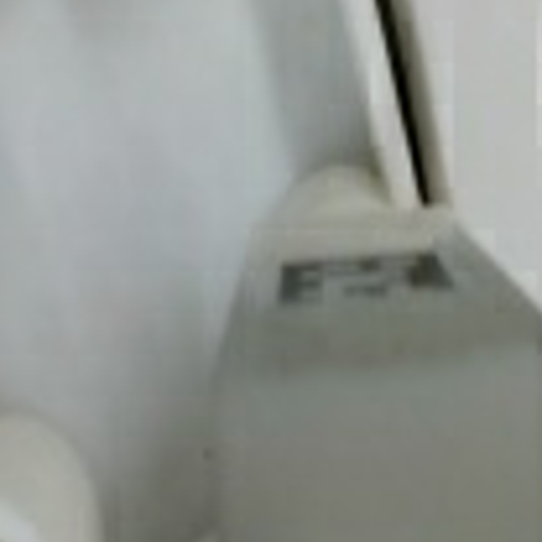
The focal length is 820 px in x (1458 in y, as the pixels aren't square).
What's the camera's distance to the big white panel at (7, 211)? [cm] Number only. 16.0
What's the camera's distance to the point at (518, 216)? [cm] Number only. 13.2
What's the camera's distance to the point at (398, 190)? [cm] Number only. 13.3
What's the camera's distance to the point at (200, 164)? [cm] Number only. 15.9
